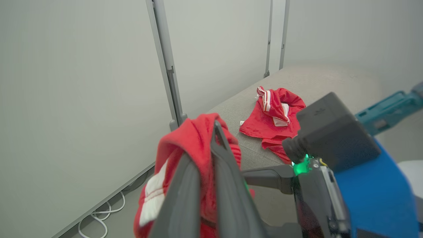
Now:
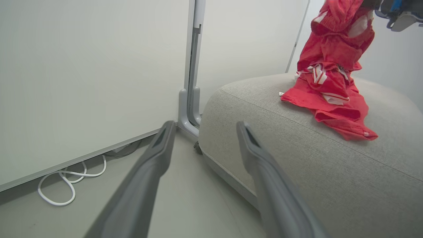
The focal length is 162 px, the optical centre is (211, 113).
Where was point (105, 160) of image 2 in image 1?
[123, 195]
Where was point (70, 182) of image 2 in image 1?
[101, 220]
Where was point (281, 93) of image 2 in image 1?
[241, 122]
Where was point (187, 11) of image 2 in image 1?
[157, 61]
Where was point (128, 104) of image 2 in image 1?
[130, 149]
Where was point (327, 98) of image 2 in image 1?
[275, 121]
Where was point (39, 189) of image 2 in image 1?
[79, 231]
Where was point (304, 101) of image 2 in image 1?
[255, 131]
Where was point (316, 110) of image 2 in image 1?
[262, 139]
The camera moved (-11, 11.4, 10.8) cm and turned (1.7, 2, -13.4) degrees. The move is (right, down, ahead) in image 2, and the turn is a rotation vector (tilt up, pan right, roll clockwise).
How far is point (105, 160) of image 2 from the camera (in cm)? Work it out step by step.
In image 1: (123, 195)
Lens distortion: small
Corrected for the turn = (123, 195) rotated by (-1.7, -2, 13.4) degrees = (96, 179)
Parallax in y = 179 - 160 = 19 px
Pixels from centre = 179 - 113 = 66 px
Depth = (focal length * move down - pixels from centre * move ahead) / parallax = (162 * 11.4 - 66 * 10.8) / 19 = (1846.8 - 712.8) / 19 = 1134 / 19 = 59.7 cm
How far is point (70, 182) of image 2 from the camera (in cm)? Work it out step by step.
In image 1: (101, 220)
Lens distortion: too large to triangulate
Depth ~ 49.4 cm
